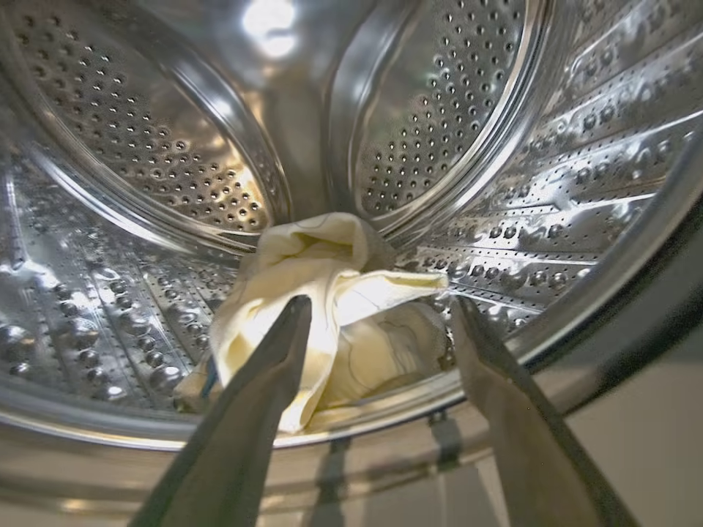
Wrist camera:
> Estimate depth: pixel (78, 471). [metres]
About 0.160 m.
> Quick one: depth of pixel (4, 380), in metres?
About 0.169 m.
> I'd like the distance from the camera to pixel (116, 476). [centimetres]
About 16.3 cm.
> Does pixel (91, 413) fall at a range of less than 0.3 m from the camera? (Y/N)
Y.
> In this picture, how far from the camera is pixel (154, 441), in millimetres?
About 170 mm.
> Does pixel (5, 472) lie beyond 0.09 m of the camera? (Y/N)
Y.
